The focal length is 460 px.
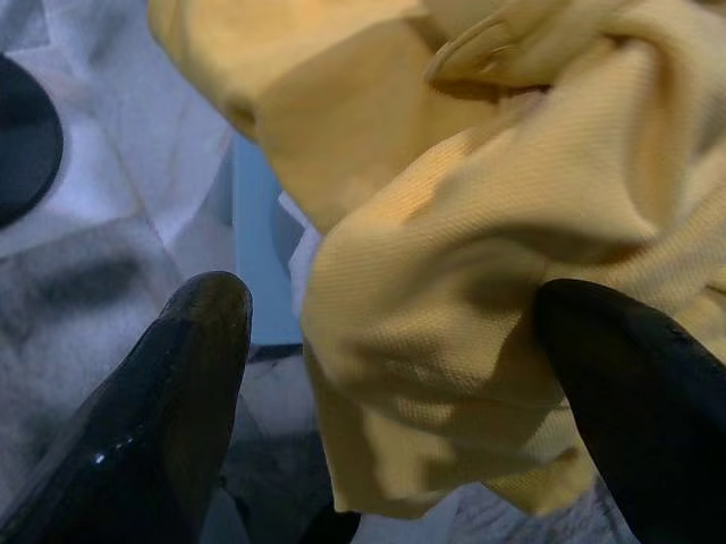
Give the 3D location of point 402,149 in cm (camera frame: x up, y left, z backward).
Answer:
(3.1, -0.9, -11.7)

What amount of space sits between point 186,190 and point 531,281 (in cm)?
69.9

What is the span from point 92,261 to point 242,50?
24.63 inches

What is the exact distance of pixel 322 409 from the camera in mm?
127

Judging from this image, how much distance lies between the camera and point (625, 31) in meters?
0.078

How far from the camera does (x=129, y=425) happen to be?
0.056 metres

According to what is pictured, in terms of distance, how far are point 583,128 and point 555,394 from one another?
58 mm

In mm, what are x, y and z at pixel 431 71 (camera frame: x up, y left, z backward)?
(49, -16, -113)

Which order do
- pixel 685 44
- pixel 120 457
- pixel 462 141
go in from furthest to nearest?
pixel 462 141 > pixel 685 44 > pixel 120 457

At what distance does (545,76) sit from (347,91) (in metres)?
0.048

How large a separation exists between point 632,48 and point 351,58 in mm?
64

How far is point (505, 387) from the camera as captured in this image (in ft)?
0.326

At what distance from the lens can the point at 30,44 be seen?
0.664 metres

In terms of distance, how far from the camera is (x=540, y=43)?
0.088 metres

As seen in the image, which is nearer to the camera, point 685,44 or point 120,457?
point 120,457

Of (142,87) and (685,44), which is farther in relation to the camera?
(142,87)

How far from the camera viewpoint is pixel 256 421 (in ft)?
2.301

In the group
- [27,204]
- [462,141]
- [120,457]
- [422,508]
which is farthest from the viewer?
[27,204]

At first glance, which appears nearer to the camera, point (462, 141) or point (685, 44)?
point (685, 44)

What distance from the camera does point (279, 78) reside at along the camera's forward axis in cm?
11.9

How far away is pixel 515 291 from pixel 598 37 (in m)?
0.049

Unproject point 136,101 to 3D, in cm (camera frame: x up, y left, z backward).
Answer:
(26.3, 35.2, -70.3)

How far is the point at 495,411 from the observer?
0.346 ft
